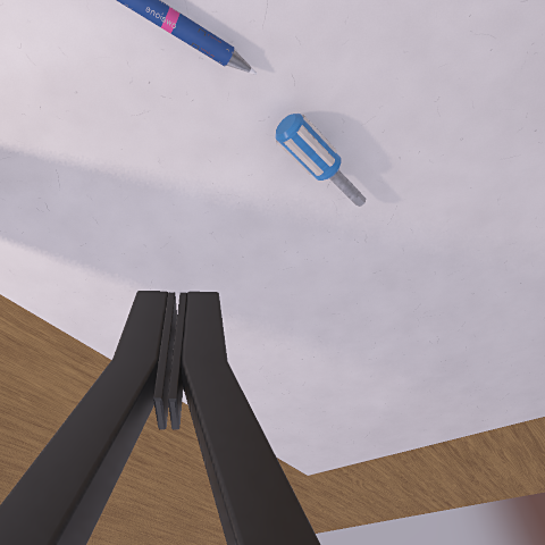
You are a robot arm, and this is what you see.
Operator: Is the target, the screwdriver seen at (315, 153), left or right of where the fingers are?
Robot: Right
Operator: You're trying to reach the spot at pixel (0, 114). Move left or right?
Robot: Left
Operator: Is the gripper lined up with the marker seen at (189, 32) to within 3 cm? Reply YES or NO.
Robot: YES
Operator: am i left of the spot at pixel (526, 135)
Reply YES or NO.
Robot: YES
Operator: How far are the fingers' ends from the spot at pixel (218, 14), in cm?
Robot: Approx. 24 cm
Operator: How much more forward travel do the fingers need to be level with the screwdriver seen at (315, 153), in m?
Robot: Approx. 0.22 m
